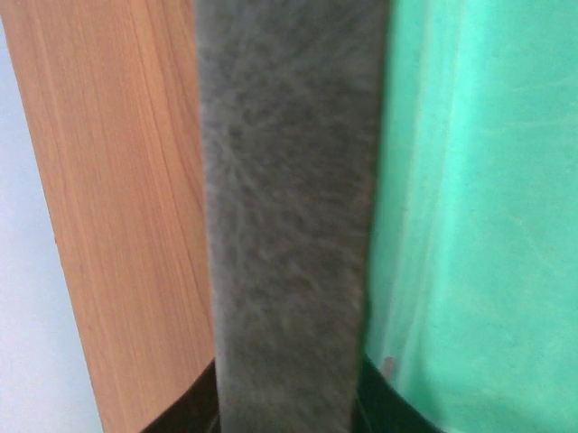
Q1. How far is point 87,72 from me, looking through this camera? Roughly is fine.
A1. 0.20 meters.

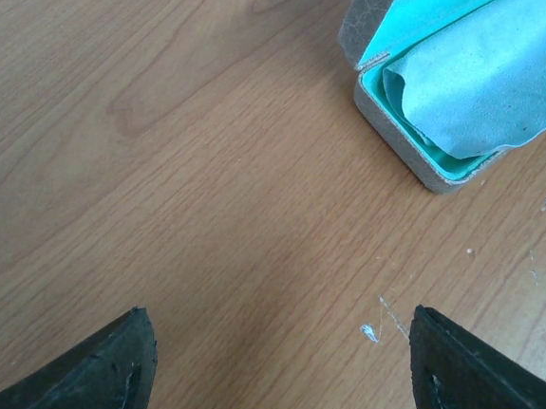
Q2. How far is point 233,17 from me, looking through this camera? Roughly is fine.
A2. 0.19 meters.

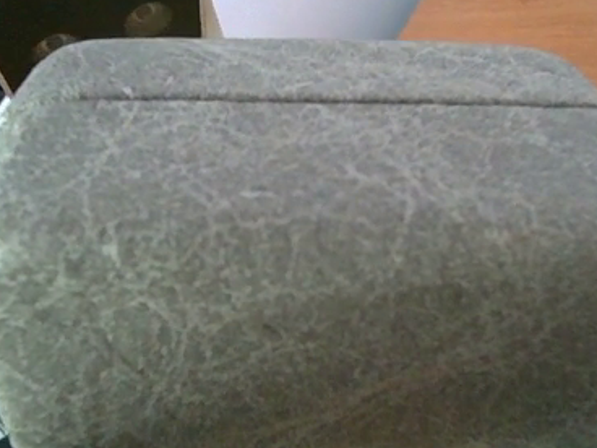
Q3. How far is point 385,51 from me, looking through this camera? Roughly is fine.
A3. 0.07 meters.

